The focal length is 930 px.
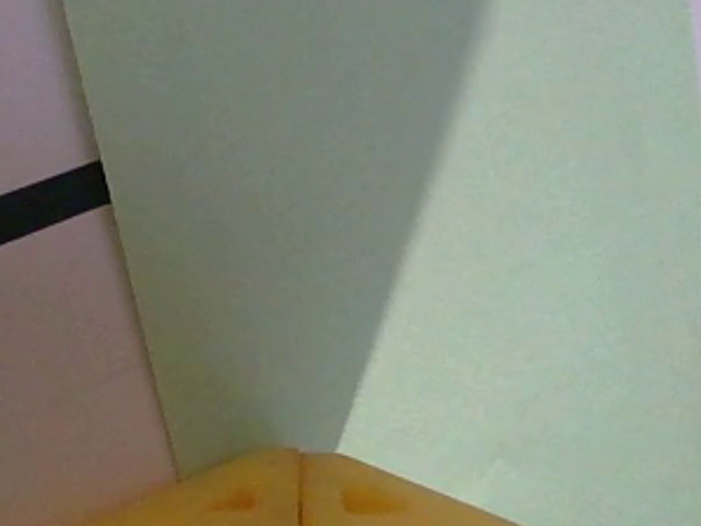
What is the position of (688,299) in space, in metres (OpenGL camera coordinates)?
(0.051, -0.005, -0.145)

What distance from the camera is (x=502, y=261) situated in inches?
4.62

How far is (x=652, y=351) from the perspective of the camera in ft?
0.460

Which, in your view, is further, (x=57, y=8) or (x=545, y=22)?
(x=545, y=22)

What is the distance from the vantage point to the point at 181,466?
90mm

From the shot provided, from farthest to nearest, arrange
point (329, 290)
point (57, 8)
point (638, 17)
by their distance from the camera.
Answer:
point (638, 17) → point (329, 290) → point (57, 8)

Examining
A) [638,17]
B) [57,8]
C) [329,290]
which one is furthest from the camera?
[638,17]

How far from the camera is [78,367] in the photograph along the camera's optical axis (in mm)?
82

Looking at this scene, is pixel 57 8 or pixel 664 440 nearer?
pixel 57 8

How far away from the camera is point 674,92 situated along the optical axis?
13.9 cm

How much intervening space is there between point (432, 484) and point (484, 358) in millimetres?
16

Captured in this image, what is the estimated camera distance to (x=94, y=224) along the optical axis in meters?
0.082

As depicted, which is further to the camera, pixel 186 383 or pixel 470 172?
pixel 470 172

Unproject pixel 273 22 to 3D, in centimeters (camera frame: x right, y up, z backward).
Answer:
(-0.8, 2.4, -9.2)

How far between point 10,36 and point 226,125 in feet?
0.075

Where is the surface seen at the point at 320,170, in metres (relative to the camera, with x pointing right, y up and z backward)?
(-0.003, 0.010, -0.098)

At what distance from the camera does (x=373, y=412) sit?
0.347 ft

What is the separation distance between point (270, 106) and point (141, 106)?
0.048ft

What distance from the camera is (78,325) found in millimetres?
82

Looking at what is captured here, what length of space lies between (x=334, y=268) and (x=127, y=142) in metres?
0.028

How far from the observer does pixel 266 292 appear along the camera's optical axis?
9.5cm

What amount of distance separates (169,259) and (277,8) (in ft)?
0.091
